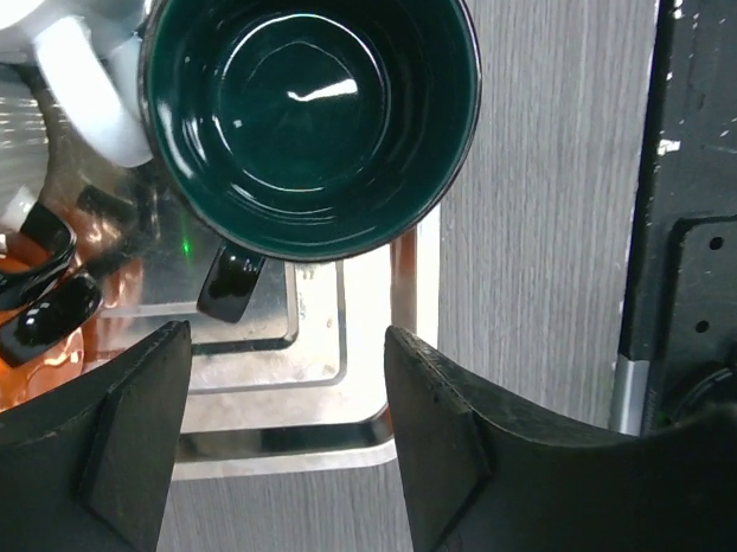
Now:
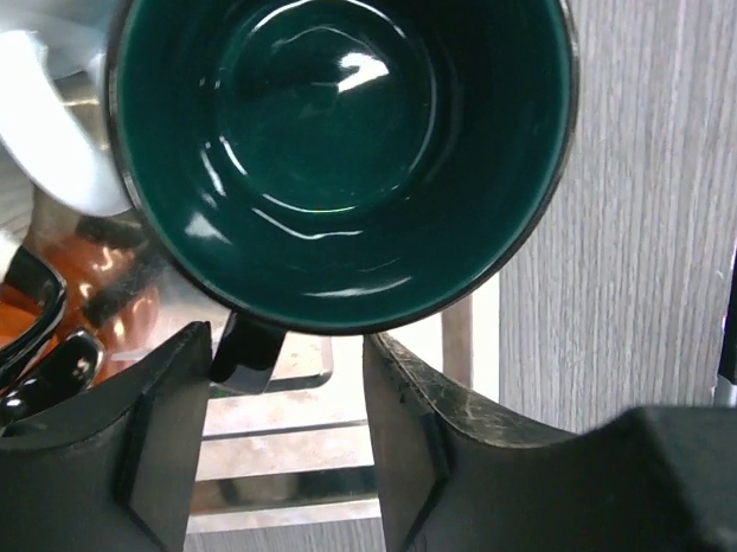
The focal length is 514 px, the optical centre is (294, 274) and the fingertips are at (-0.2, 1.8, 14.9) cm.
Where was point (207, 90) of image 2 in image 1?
[207, 74]
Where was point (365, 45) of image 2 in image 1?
[337, 59]
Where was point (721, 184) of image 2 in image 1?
[616, 190]
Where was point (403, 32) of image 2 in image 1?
[368, 49]
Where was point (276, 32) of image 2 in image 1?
[265, 41]
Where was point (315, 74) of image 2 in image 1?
[295, 79]
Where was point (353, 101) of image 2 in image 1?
[325, 103]
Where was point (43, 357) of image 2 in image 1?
[55, 287]
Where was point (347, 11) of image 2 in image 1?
[323, 29]
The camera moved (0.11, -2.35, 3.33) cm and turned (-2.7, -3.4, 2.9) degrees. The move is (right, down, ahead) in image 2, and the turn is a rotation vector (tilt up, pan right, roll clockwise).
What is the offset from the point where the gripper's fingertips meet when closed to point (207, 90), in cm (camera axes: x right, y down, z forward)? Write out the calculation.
Same point in image 1: (207, 74)
Lens distortion: small
Corrected for the turn = (207, 74) rotated by (2.7, 3.4, -2.9) degrees = (226, 51)
Shift in y = 51 − 90 = -39 px
Pixels from centre = 51 − 274 = -223 px
Depth = (focal length × move down − pixels from centre × move ahead) ÷ shift = (514 × (-2.35) − (-223) × 3.33) ÷ (-39) = (-1207.9 − (-742.59)) ÷ (-39) = -465.31 ÷ (-39) = 11.9 cm
Right of the camera = (x − centre x) × depth ÷ focal length = (207 − 294) × 11.9 ÷ 514 = -2.0 cm
Down from the camera = (y − centre y) × depth ÷ focal length = (90 − 274) × 11.9 ÷ 514 = -4.3 cm
Offset = (right, down, depth) − fingertips = (-2.0, -4.3, 11.9) − (-0.2, 1.8, 14.9) = (-1.8, -6.1, -3.0) cm
Is that point where the fingertips would close? no
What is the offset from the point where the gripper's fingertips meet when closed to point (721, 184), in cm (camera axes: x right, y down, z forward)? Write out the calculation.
Same point in image 1: (616, 190)
Lens distortion: small
Corrected for the turn = (616, 190) rotated by (2.7, 3.4, -2.9) degrees = (658, 143)
Shift in x = 658 − 721 = -63 px
Pixels from centre = 658 − 294 = 364 px
Depth = (focal length × move right − pixels from centre × move ahead) ÷ shift = (514 × 0.11 − 364 × 3.33) ÷ (-63) = (56.54 − 1212.12) ÷ (-63) = -1155.58 ÷ (-63) = 18.3 cm
Right of the camera ≈ 15.4 cm
Down from the camera ≈ -3.3 cm
Offset = (right, down, depth) − fingertips = (15.4, -3.3, 18.3) − (-0.2, 1.8, 14.9) = (15.6, -5.1, 3.4) cm
Is that point where the fingertips would close? no
